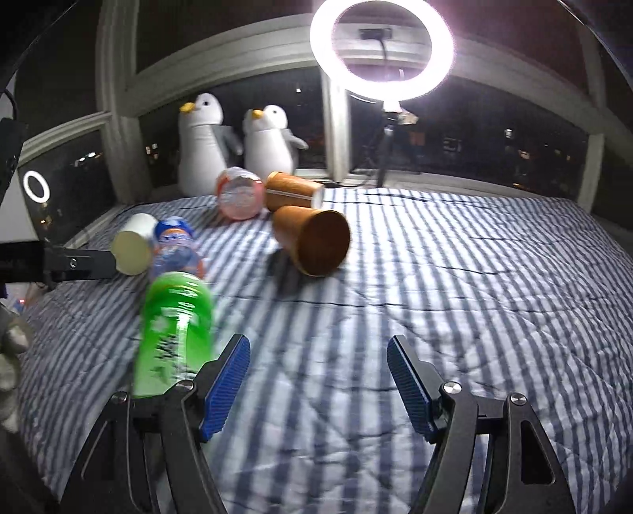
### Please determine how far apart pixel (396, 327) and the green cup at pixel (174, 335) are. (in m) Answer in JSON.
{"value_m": 0.174}

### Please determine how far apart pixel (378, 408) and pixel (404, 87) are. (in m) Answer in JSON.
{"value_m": 0.503}

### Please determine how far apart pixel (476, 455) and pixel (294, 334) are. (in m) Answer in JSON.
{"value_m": 0.177}

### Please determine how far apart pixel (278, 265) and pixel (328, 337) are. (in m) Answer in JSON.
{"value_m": 0.123}

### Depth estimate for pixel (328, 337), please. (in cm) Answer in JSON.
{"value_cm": 20.1}

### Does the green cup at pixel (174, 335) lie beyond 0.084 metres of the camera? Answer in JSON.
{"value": true}

